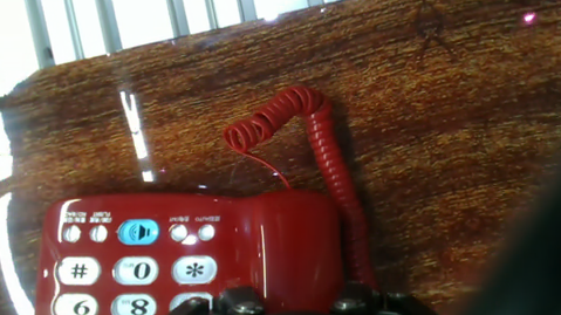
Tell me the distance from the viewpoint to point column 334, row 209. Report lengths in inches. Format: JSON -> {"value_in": 11.0}
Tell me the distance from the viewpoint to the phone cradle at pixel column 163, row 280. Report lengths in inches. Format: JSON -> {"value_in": 11.1}
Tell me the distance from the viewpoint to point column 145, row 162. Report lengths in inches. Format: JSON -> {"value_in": 12.3}
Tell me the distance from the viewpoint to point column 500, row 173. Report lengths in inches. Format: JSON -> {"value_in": 12.0}
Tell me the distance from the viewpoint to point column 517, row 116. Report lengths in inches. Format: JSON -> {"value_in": 11.8}
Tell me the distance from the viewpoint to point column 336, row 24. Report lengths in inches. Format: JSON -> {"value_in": 11.9}
